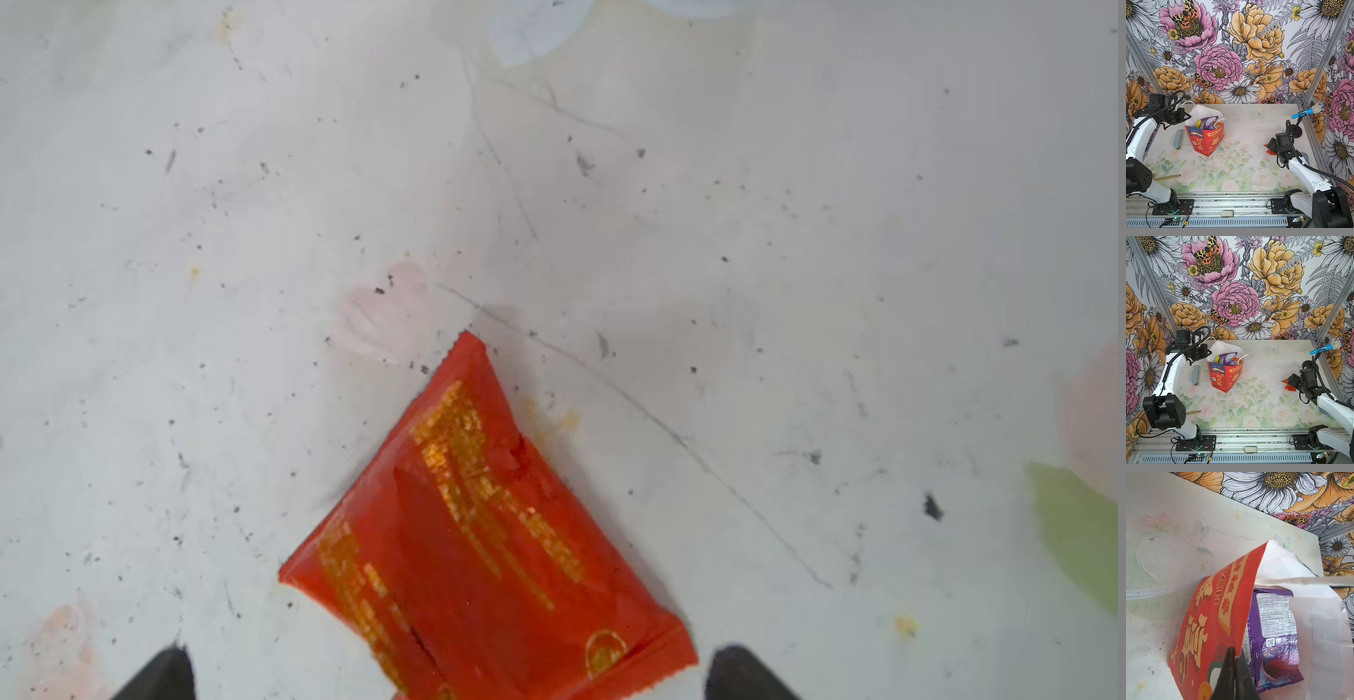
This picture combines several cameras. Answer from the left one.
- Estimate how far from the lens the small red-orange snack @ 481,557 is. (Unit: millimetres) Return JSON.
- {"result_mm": 158}
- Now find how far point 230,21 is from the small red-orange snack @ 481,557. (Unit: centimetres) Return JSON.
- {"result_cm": 23.0}
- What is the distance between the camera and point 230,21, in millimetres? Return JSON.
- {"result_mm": 240}
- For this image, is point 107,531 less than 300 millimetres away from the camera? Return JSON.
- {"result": true}
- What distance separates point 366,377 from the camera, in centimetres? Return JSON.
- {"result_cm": 20.1}
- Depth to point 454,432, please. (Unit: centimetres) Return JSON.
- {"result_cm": 17.0}
